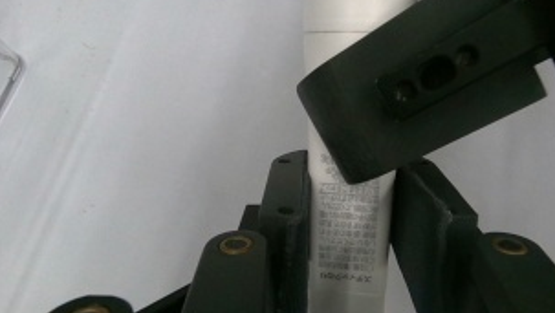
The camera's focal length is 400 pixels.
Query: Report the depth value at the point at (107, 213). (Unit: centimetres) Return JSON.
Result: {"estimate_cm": 18.0}
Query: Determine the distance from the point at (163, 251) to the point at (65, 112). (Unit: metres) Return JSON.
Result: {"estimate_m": 0.080}
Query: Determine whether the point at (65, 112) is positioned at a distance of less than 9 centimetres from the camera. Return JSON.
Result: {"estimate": false}
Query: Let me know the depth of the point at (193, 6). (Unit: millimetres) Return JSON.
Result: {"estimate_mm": 211}
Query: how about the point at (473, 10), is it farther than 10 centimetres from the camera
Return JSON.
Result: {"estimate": false}
